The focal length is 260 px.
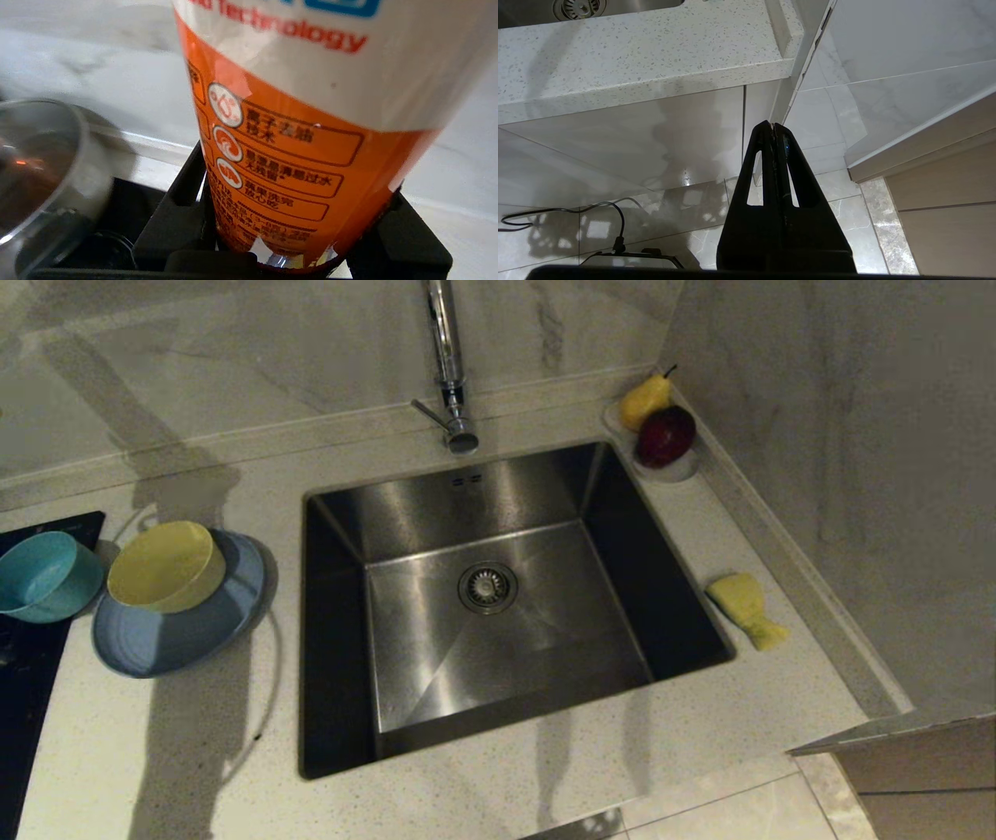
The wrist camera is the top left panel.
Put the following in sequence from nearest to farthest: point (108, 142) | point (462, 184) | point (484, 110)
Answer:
1. point (484, 110)
2. point (462, 184)
3. point (108, 142)

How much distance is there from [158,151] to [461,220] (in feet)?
1.571

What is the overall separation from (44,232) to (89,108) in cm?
19.8

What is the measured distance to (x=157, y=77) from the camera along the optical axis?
1.109 ft

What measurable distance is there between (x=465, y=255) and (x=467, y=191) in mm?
86

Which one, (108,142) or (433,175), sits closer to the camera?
(433,175)

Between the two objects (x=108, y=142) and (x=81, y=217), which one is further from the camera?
(x=108, y=142)

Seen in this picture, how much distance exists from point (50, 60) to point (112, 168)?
20.0 centimetres

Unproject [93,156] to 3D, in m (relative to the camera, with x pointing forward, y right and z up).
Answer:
(0.374, -0.222, -0.023)

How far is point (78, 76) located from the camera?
1.217ft

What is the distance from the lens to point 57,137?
0.406 metres

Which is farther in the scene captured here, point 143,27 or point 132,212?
point 132,212

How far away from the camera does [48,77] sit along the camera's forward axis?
1.273ft

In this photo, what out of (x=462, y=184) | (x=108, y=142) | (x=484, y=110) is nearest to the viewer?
(x=484, y=110)

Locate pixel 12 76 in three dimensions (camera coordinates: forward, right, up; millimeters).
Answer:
(407, -364, 98)

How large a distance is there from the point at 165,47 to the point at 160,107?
0.102 m

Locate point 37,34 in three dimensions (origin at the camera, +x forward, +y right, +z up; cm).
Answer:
(33.5, -26.8, 13.4)

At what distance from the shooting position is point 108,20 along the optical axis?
0.296 metres

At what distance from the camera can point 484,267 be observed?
0.339 meters

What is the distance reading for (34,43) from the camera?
0.348 m

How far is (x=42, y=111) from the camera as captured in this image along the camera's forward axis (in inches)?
16.04

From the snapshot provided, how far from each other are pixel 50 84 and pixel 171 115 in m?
0.195

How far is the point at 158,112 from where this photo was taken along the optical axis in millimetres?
390
